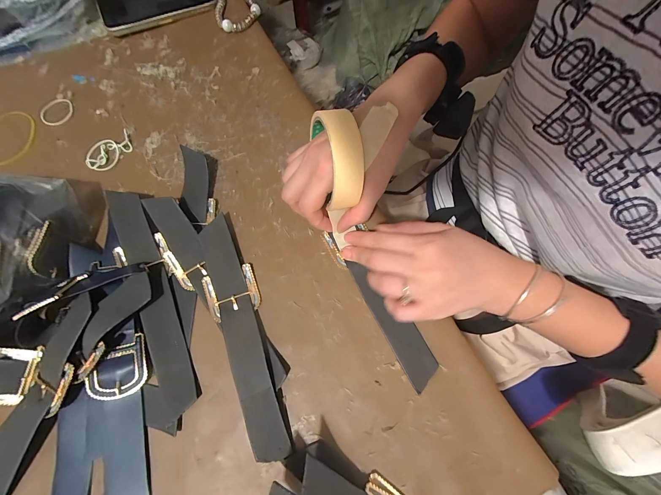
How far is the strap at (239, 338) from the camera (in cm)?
26.4
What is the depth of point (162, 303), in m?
0.266
